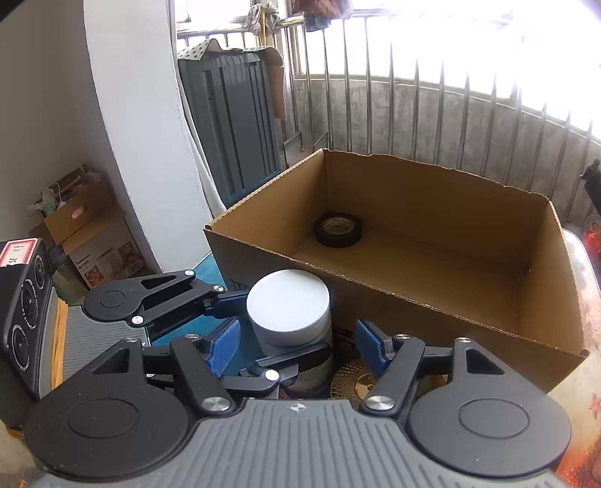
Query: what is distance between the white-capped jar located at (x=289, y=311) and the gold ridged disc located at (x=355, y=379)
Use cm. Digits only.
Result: 9.0
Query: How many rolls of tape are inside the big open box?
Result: There is one roll of tape in the box.
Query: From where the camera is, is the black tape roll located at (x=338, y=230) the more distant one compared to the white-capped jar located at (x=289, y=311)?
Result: yes
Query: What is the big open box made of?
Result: Brown cardboard
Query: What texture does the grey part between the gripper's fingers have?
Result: Parallel ridges
